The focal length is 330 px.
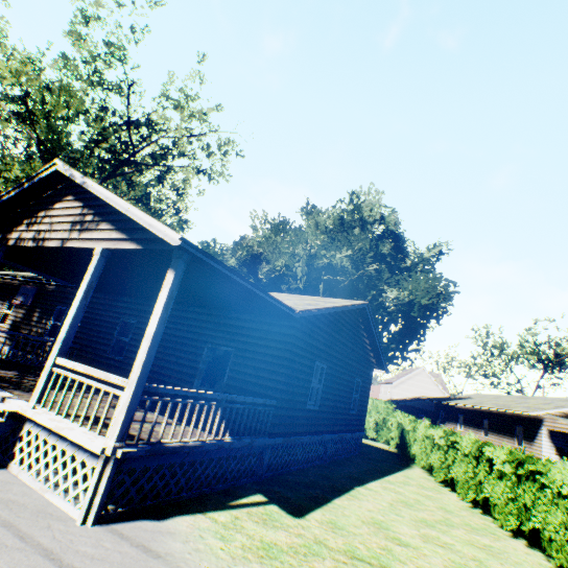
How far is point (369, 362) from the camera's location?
17796 millimetres

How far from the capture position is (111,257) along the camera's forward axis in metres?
8.21

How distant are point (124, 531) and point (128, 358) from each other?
8737 millimetres

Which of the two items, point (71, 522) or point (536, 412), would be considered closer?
point (71, 522)

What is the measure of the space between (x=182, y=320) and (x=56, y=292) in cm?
901

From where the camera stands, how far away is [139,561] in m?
4.62

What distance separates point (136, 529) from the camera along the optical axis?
5369mm

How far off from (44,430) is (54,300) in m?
12.9

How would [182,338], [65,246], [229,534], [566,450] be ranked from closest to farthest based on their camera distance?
[229,534], [65,246], [182,338], [566,450]

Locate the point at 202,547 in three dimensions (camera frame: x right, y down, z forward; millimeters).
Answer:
(-1251, 4058, 5294)

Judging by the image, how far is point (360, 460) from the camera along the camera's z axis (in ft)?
51.4

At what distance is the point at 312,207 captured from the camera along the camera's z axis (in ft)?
154

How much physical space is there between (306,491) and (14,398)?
7.33 metres

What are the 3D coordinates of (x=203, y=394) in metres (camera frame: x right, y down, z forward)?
(-1.68, 2.30, 7.11)

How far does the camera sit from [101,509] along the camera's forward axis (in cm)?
530

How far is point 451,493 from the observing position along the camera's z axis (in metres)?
13.4

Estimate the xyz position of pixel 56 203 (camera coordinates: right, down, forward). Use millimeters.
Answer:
(-6289, -2255, 9419)

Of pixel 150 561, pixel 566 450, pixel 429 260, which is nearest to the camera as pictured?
pixel 150 561

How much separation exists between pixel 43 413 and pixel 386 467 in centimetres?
1446

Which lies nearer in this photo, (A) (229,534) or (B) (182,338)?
(A) (229,534)

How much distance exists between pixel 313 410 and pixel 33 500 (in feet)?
27.0

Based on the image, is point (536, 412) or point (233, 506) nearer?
point (233, 506)

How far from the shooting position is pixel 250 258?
1451 inches
